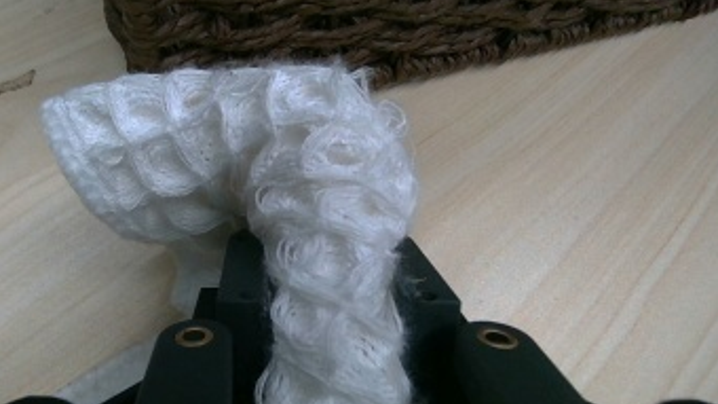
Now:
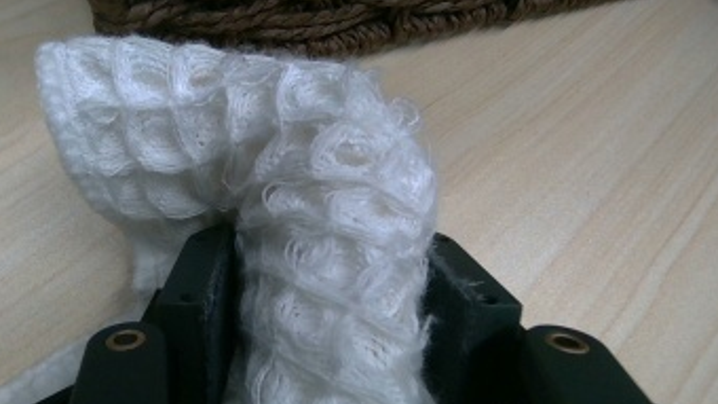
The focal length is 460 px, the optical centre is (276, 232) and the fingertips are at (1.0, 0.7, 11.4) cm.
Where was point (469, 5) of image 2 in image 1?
[464, 47]
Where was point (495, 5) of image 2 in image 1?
[488, 46]
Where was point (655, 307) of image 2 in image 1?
[639, 324]
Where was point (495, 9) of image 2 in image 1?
[488, 50]
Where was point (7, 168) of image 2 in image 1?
[48, 196]
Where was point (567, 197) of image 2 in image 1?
[556, 221]
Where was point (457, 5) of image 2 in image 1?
[453, 47]
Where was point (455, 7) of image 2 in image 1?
[451, 49]
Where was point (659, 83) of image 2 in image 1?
[644, 114]
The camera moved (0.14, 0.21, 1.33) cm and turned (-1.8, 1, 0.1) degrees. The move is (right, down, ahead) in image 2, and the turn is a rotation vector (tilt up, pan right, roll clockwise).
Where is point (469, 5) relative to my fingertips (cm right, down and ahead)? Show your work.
Same point in image 1: (464, 47)
Lens distortion: small
Corrected for the turn = (464, 47) rotated by (1.8, -1, -0.1) degrees = (457, 31)
Shift in y = 31 - 5 = 26 px
Pixels from centre = 31 - 232 = -201 px
Depth = (focal length * move down - pixels from centre * move ahead) / shift = (460 * 0.21 - (-201) * 1.33) / 26 = (96.6 - (-267.33)) / 26 = 363.93 / 26 = 14.0 cm
Right of the camera = (x - centre x) * depth / focal length = (469 - 276) * 14.0 / 460 = 5.9 cm
Down from the camera = (y - centre y) * depth / focal length = (5 - 232) * 14.0 / 460 = -6.9 cm
Offset = (right, down, depth) - fingertips = (5.9, -6.9, 14.0) - (1.0, 0.7, 11.4) = (4.9, -7.6, 2.6) cm
Between the fingers? no
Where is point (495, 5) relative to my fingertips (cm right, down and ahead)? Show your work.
Same point in image 1: (488, 46)
Lens distortion: small
Corrected for the turn = (488, 46) rotated by (1.8, -1, -0.1) degrees = (481, 30)
Shift in y = 30 - 5 = 25 px
Pixels from centre = 30 - 232 = -202 px
Depth = (focal length * move down - pixels from centre * move ahead) / shift = (460 * 0.21 - (-202) * 1.33) / 25 = (96.6 - (-268.66)) / 25 = 365.26 / 25 = 14.6 cm
Right of the camera = (x - centre x) * depth / focal length = (495 - 276) * 14.6 / 460 = 7.0 cm
Down from the camera = (y - centre y) * depth / focal length = (5 - 232) * 14.6 / 460 = -7.2 cm
Offset = (right, down, depth) - fingertips = (7.0, -7.2, 14.6) - (1.0, 0.7, 11.4) = (6.0, -7.9, 3.2) cm
Between the fingers? no
